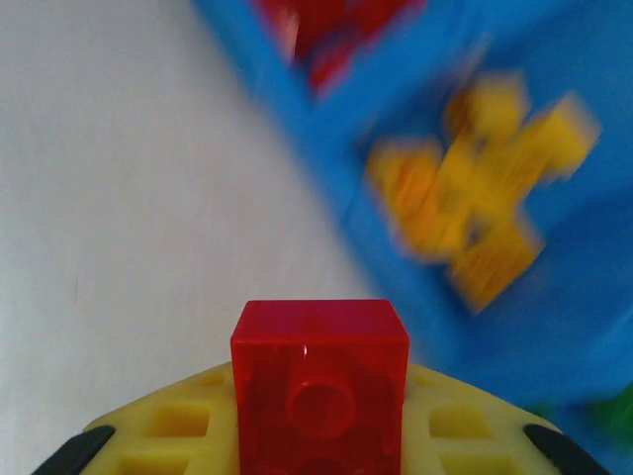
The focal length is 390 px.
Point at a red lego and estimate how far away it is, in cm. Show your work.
Pixel: (319, 366)
Edges: (235, 387), (404, 387)
Size in the image = 404 − 235 = 169 px
True size ≈ 2.9 cm
Distance from the camera = focal length × true size / size in the image = 390 × 2.9 / 169 = 6.7 cm
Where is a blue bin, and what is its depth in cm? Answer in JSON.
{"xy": [552, 340], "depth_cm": 16.7}
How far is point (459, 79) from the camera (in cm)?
26.5
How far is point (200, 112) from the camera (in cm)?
24.3
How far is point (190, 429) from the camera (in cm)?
6.6
